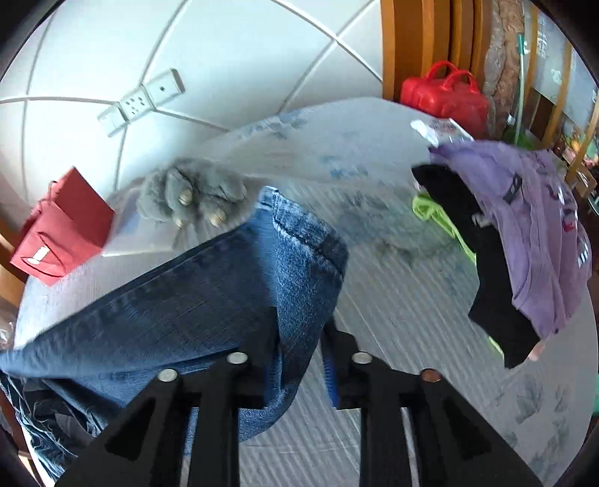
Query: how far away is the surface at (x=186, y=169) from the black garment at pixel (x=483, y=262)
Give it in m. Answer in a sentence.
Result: As the crow flies, the black garment at pixel (x=483, y=262) to the surface at (x=186, y=169) is 0.318 m.
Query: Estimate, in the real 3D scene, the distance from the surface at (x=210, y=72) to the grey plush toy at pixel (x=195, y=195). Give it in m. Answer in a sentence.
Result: The surface at (x=210, y=72) and the grey plush toy at pixel (x=195, y=195) sit about 0.397 m from each other.
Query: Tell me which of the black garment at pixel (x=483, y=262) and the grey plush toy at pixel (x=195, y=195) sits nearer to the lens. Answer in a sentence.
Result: The black garment at pixel (x=483, y=262) and the grey plush toy at pixel (x=195, y=195) differ in depth, and the closer of them is the black garment.
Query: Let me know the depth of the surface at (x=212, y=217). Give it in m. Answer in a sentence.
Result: Along the camera's viewing axis, the surface at (x=212, y=217) is 0.250 m out.
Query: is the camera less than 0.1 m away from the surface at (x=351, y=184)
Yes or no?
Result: no
